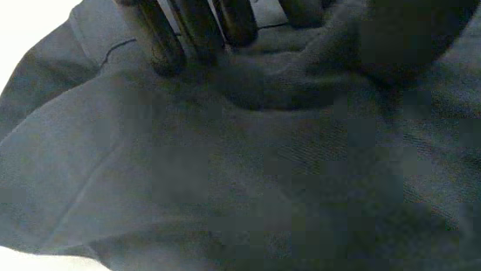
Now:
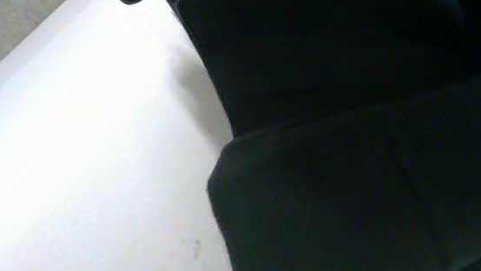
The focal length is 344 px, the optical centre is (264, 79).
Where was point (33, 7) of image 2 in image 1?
out of view
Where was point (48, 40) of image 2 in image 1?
out of view
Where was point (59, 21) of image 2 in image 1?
out of view
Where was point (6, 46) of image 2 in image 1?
out of view
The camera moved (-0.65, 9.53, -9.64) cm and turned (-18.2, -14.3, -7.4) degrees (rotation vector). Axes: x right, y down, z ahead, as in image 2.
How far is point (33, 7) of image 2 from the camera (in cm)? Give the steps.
In image 1: out of view, so can't triangulate
Depth ~ 54.8 cm
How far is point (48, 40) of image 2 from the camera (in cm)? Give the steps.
In image 1: out of view, so can't triangulate
Depth ~ 45.1 cm
